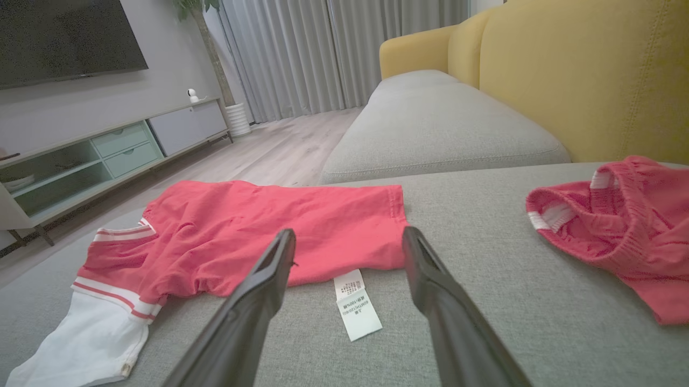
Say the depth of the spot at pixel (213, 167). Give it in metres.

The depth is 2.214 m.

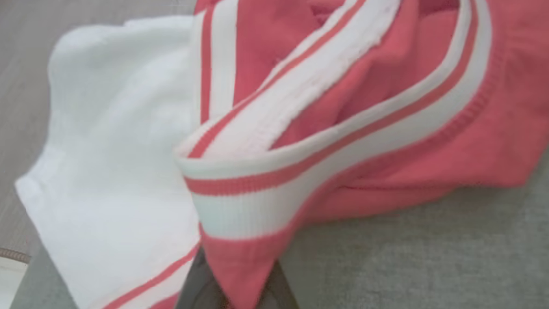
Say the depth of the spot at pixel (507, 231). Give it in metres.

The depth is 0.120 m.

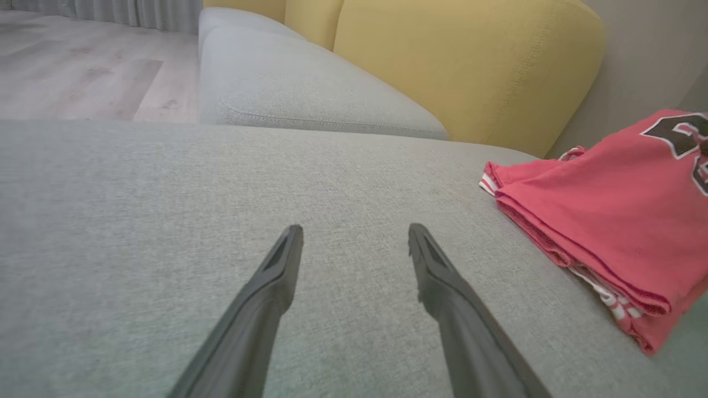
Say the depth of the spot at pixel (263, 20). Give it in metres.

The depth is 1.703 m.

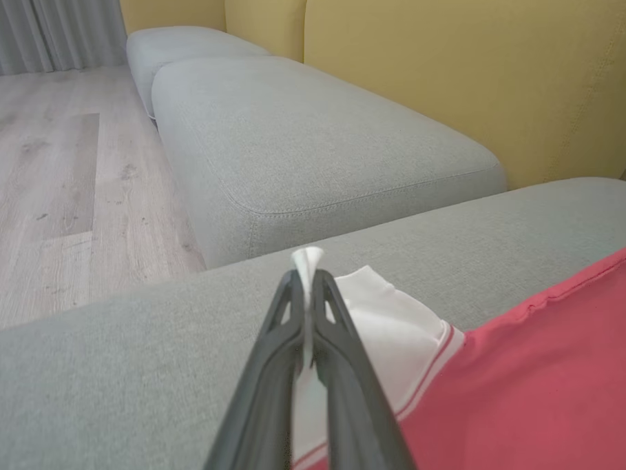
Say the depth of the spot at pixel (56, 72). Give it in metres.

The depth is 2.621 m.

